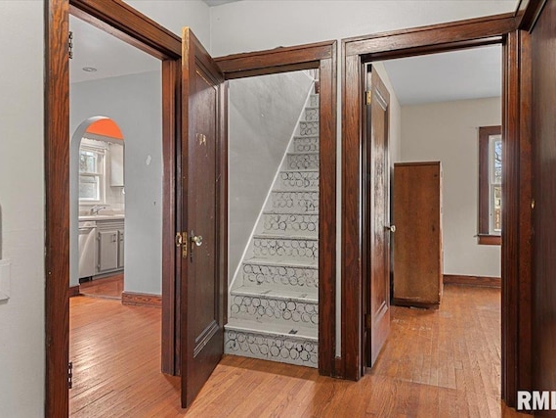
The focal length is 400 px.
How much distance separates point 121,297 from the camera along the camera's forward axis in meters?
4.69

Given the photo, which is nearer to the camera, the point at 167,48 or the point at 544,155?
the point at 544,155

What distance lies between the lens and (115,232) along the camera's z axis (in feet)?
20.2

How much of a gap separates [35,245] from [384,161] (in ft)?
8.34

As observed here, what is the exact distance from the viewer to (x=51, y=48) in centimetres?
165

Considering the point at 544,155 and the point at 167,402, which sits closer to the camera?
the point at 544,155

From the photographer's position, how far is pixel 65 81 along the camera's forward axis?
1.73 meters

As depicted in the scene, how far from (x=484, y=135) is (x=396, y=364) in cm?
400

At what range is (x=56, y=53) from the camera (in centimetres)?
168

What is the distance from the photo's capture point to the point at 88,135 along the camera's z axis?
6429 millimetres

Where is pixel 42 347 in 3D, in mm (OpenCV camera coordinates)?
(-960, 562, 1646)

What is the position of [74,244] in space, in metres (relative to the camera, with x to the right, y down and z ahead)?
(-2.50, 0.43, 4.96)

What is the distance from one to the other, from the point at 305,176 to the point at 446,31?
2.13m

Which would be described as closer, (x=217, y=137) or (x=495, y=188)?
(x=217, y=137)

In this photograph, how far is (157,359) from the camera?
291cm

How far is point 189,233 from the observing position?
223 cm

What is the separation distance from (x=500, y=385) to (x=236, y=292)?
1.89m

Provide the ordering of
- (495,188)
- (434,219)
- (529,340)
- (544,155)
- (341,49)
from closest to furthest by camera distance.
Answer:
(544,155) → (529,340) → (341,49) → (434,219) → (495,188)

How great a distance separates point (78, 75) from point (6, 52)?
3.50 metres

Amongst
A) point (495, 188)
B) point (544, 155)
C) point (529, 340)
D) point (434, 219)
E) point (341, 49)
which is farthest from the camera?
point (495, 188)

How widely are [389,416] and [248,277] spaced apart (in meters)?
1.61

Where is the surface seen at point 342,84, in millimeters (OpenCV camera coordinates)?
(412, -792, 2545)

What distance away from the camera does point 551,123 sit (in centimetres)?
167
